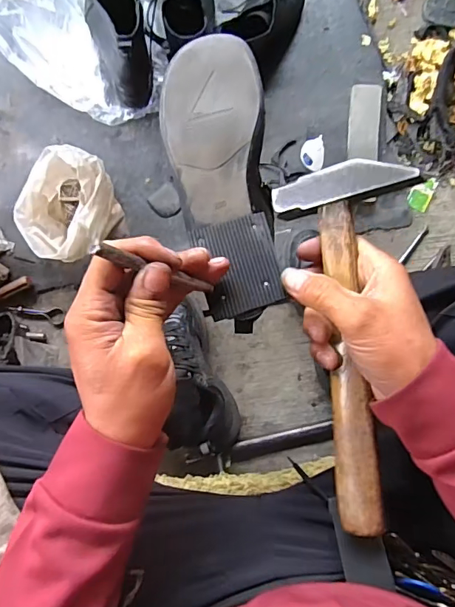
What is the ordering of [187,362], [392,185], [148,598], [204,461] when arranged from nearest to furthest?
[392,185] → [148,598] → [187,362] → [204,461]

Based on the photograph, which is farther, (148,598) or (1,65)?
(1,65)

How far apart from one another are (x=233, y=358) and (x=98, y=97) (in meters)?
0.448

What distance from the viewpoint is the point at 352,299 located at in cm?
28.8

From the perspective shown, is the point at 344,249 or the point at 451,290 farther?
the point at 451,290

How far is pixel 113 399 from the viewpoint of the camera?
0.264 m

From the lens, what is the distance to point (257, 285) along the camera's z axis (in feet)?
1.089

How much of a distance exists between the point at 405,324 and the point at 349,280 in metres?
0.057

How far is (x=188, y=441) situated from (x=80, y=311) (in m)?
0.380

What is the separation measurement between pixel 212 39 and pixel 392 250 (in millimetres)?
446

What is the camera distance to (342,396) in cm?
32.9

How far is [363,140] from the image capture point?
0.706 m

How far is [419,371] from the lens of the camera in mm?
280

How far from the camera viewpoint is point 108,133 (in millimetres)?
717

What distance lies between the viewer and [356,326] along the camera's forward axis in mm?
283

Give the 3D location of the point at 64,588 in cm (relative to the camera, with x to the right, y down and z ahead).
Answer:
(-9.1, 16.0, 25.9)

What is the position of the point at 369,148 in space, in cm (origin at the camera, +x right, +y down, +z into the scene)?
(21.7, -23.6, 70.4)

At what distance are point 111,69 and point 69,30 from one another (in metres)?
0.106

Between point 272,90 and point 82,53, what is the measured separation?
0.294 m

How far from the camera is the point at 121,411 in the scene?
265mm

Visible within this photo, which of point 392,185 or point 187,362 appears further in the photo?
point 187,362

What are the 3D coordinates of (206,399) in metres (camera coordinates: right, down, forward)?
(-0.028, 0.129, 0.621)

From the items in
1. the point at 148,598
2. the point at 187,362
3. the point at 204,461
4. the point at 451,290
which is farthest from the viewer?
the point at 204,461
